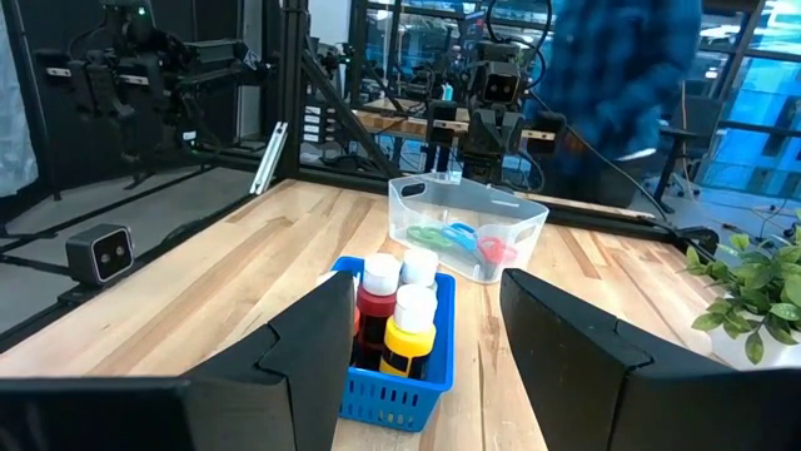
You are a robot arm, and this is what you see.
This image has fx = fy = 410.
Operator: I'm teleoperating. How do I nudge the gripper in its own frame to get to the bottle at (409, 336), in millimetres? Roughly is fine.
Robot: left: 4, then down: 106, then forward: 126
Operator: How far apart are the jaw tips and the white cap at (382, 264), in millimetres? Roughly is fine.
Robot: 193
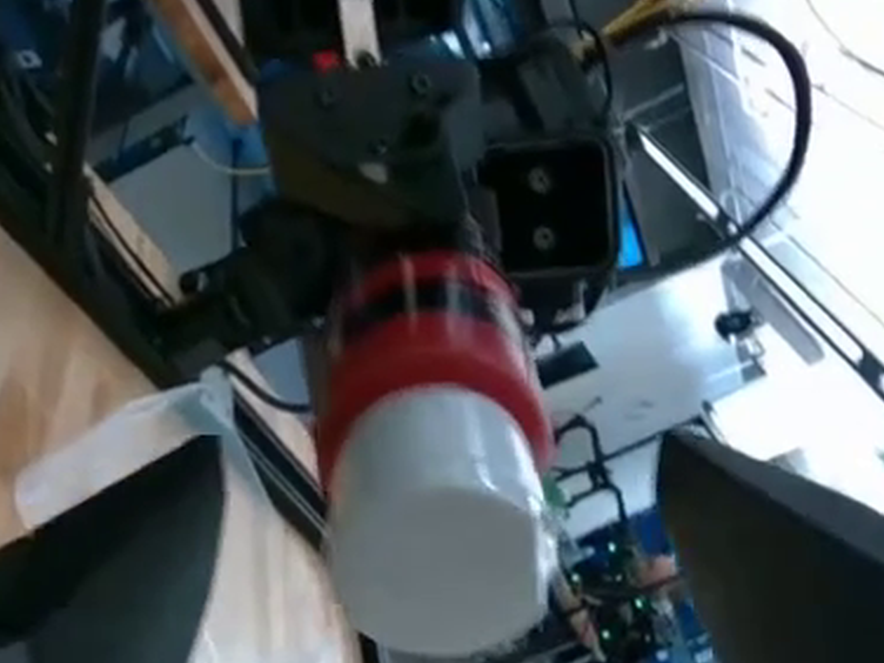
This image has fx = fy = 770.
Operator: I'm teleoperating. How do I nudge the gripper in its own frame to get to the white cap at (443, 541), in millimetres? Roughly is fine.
Robot: left: 3, then down: 9, then back: 3
